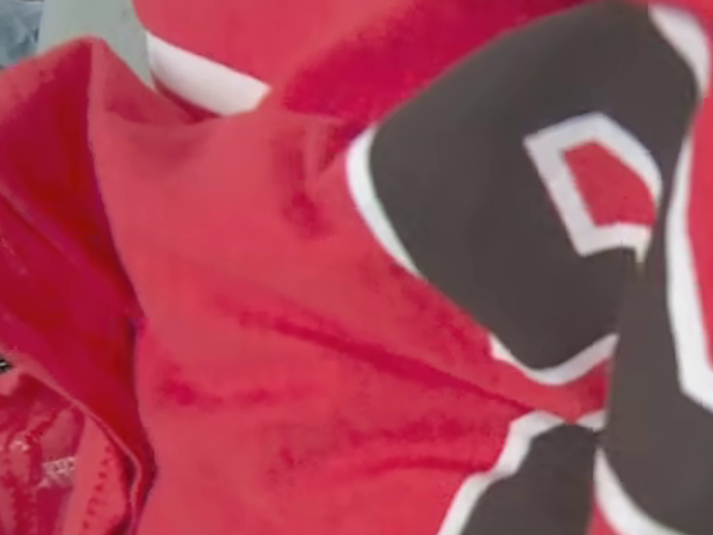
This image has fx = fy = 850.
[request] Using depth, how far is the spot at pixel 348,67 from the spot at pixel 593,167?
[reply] 1.8 inches.
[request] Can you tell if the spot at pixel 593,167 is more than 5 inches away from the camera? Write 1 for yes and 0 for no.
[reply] 0
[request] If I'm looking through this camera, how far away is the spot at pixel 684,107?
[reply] 2.9 inches.
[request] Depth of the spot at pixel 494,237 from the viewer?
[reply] 3.6 inches.
